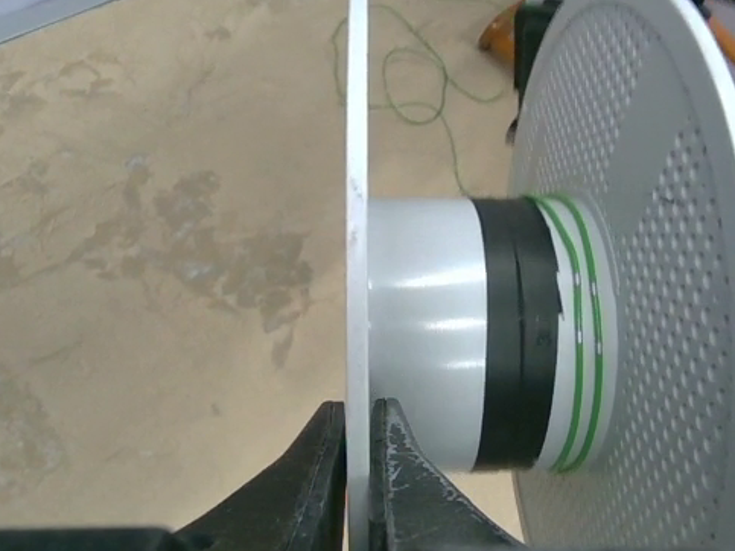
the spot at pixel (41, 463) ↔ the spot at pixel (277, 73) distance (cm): 37.9
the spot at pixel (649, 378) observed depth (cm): 14.2
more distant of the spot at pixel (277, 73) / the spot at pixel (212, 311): spot at pixel (277, 73)
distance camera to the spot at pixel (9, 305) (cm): 44.8
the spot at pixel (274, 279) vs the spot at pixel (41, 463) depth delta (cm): 10.5
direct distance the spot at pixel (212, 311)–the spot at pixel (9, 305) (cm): 13.2
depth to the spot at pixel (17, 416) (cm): 41.9
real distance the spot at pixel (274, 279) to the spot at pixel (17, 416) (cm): 19.8
